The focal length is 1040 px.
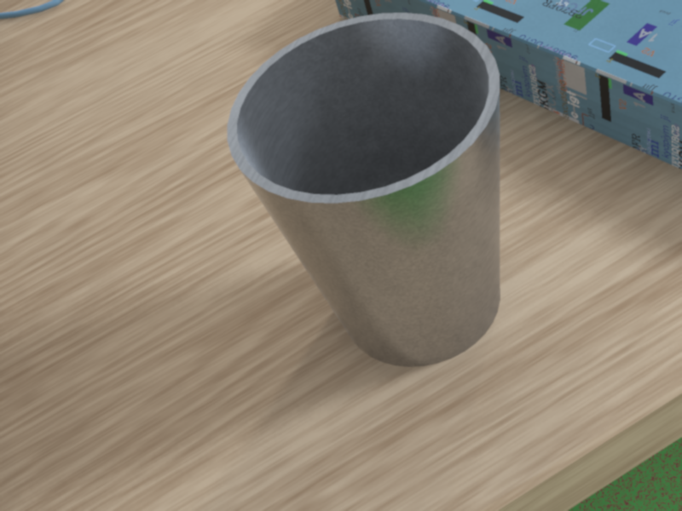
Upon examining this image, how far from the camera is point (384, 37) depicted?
12.72 inches

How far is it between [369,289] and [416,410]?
52 mm

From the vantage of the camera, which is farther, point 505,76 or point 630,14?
point 505,76

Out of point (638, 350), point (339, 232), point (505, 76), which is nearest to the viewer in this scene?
point (339, 232)

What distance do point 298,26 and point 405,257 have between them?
227 mm

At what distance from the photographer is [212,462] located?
0.342 meters

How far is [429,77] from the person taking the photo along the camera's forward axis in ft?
1.073

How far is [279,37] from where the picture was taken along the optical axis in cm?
48.7

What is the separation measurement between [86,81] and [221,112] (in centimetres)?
8.4

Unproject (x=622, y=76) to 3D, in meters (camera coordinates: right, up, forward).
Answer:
(0.099, 0.063, 0.367)

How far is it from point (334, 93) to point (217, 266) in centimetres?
9.8

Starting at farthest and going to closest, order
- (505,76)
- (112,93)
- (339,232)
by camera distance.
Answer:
(112,93)
(505,76)
(339,232)

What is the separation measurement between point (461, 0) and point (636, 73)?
0.280 feet

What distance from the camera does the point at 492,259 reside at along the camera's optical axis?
0.325 m

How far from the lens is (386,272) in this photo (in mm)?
299

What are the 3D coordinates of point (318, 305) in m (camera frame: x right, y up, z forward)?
(-0.008, -0.018, 0.375)

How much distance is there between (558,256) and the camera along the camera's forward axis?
363mm

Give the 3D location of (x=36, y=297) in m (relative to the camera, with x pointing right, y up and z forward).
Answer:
(-0.121, -0.017, 0.413)

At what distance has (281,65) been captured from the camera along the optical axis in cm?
32.0

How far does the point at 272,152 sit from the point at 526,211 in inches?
4.20

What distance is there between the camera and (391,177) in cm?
35.9

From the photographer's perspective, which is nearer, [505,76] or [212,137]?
[505,76]
